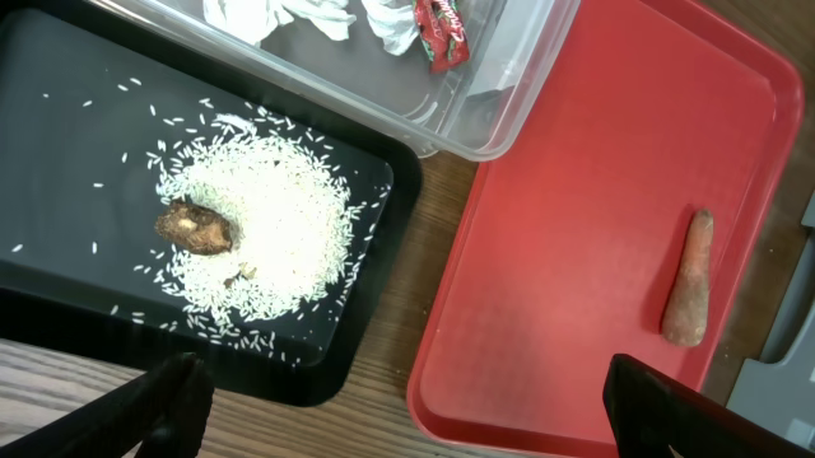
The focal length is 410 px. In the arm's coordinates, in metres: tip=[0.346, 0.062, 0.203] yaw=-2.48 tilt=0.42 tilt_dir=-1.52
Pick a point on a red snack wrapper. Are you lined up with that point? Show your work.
Red snack wrapper: at (439, 20)
Going straight down, the gripper lands at: (332, 244)
Error right in the image ≈ 0.067 m
Error up in the image ≈ 0.148 m
Image right, in the arm's axes = (cos(yaw), sin(yaw)) = (cos(-2.48), sin(-2.48)) = (-0.789, -0.614)
Image up, in the arm's axes = (-sin(yaw), cos(yaw)) = (0.614, -0.789)
Move = error right · image right + error up · image up = 0.067 · (-0.789, -0.614) + 0.148 · (0.614, -0.789) = (0.038, -0.158) m
New position = tip + move = (0.346, 0.062) + (0.038, -0.158) = (0.384, -0.096) m
Length of the move = √(0.038² + (-0.158)²) = 0.163 m
Lined up (within 0.02 m)? 0.163 ≥ 0.02, so no
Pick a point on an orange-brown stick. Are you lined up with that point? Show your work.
Orange-brown stick: at (683, 319)
Going straight down, the gripper lands at: (332, 244)
Error right in the image ≈ 0.310 m
Error up in the image ≈ -0.075 m
Image right, in the arm's axes = (cos(yaw), sin(yaw)) = (cos(-2.48), sin(-2.48)) = (-0.789, -0.614)
Image up, in the arm's axes = (-sin(yaw), cos(yaw)) = (0.614, -0.789)
Move = error right · image right + error up · image up = 0.310 · (-0.789, -0.614) + (-0.075) · (0.614, -0.789) = (-0.291, -0.131) m
New position = tip + move = (0.346, 0.062) + (-0.291, -0.131) = (0.055, -0.069) m
Length of the move = √((-0.291)² + (-0.131)²) = 0.319 m
Lined up (within 0.02 m)? 0.319 ≥ 0.02, so no
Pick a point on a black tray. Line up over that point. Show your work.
Black tray: at (74, 51)
Going straight down, the gripper lands at: (332, 244)
Error right in the image ≈ -0.151 m
Error up in the image ≈ 0.120 m
Image right, in the arm's axes = (cos(yaw), sin(yaw)) = (cos(-2.48), sin(-2.48)) = (-0.789, -0.614)
Image up, in the arm's axes = (-sin(yaw), cos(yaw)) = (0.614, -0.789)
Move = error right · image right + error up · image up = -0.151 · (-0.789, -0.614) + 0.120 · (0.614, -0.789) = (0.193, -0.002) m
New position = tip + move = (0.346, 0.062) + (0.193, -0.002) = (0.539, 0.060) m
Length of the move = √(0.193² + (-0.002)²) = 0.193 m
Lined up to begin with (within 0.02 m)? 0.193 ≥ 0.02, so no
